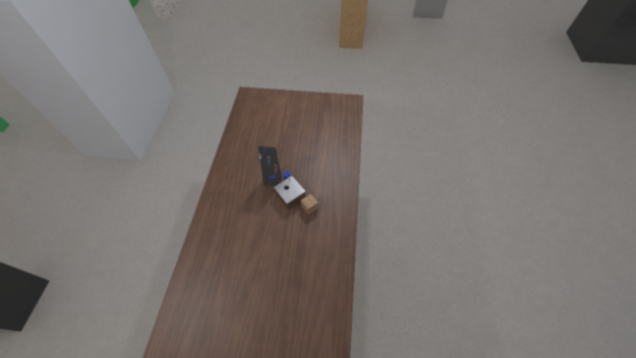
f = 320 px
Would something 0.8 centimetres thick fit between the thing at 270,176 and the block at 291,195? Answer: yes
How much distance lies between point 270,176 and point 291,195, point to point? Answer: 11.2 centimetres
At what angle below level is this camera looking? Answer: 57°
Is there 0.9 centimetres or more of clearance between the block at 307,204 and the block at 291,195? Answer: yes
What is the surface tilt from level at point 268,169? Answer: 76°
